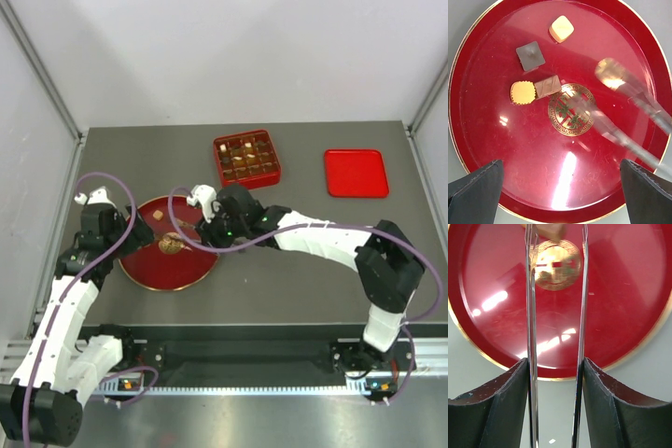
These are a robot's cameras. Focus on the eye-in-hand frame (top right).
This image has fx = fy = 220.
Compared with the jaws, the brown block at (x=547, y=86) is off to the left.
